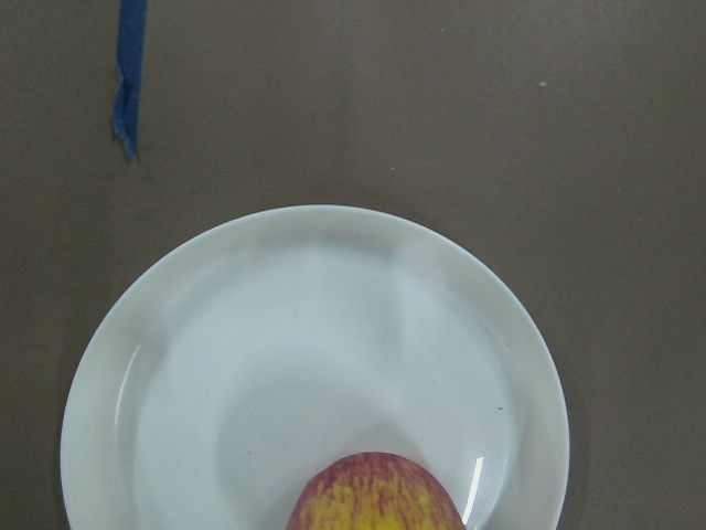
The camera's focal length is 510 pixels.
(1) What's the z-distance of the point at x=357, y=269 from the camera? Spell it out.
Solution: One hundred ninety-four millimetres.
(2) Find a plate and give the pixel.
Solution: x=309, y=353
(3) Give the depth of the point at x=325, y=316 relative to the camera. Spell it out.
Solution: One hundred ninety-seven millimetres.
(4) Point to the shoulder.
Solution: No shoulder visible.
